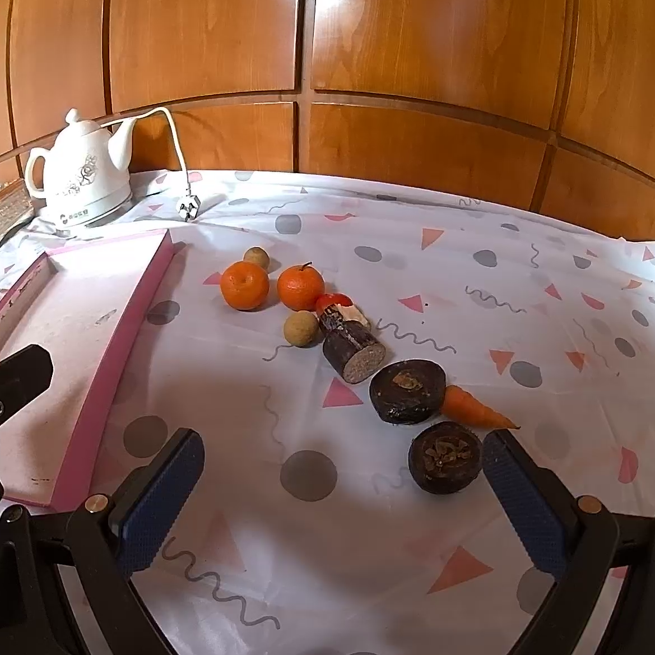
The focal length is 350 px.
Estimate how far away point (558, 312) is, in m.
0.322
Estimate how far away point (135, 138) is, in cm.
47.2
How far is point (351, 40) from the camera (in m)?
0.355
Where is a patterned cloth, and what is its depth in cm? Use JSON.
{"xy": [307, 550], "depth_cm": 14.4}
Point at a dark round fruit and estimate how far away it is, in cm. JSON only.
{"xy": [444, 454], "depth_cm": 17.2}
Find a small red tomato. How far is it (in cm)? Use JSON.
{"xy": [326, 300], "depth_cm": 27.3}
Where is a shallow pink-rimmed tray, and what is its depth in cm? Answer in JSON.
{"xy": [80, 302], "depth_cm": 27.0}
